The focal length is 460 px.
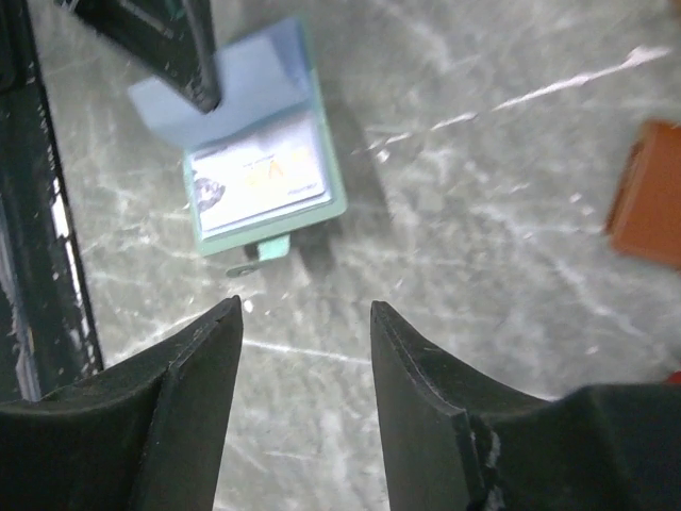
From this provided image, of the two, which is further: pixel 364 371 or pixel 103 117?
pixel 103 117

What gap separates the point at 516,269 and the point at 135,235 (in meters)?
0.279

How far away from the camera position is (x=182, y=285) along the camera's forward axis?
1.133 feet

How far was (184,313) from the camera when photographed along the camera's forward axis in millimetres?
345

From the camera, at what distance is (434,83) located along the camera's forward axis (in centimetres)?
30.6

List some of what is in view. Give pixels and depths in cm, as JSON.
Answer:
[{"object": "credit cards", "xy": [261, 183], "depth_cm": 28.5}]

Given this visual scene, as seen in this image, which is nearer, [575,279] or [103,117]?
[575,279]

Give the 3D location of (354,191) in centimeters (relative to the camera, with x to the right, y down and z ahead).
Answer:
(0.9, -4.4, 31.7)

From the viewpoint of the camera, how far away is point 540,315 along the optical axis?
293 mm

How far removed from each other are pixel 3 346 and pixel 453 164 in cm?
39.1

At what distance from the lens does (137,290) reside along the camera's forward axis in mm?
354

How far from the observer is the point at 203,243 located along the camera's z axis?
0.292 metres

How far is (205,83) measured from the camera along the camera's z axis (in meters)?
0.245

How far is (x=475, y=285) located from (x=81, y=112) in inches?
13.15

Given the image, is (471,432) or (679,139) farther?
(679,139)

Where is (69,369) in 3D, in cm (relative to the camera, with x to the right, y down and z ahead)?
(-22.2, 9.4, 36.7)

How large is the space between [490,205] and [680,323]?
0.419ft

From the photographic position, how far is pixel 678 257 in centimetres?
26.2
